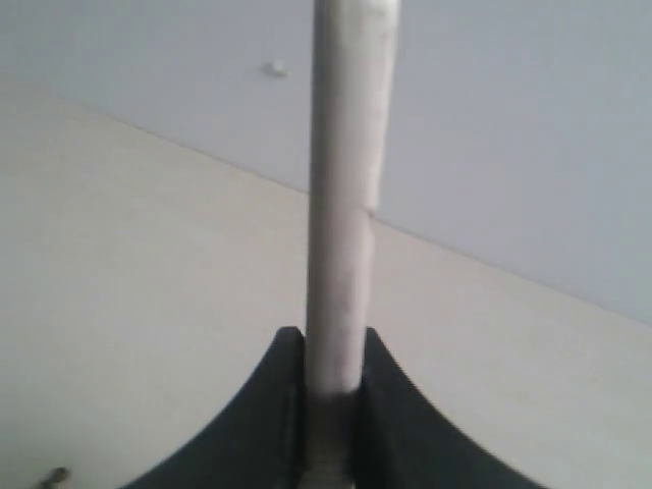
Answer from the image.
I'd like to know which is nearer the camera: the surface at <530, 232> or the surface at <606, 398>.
the surface at <606, 398>

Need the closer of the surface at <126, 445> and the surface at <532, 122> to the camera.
the surface at <126, 445>

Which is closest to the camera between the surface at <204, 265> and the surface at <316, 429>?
the surface at <316, 429>

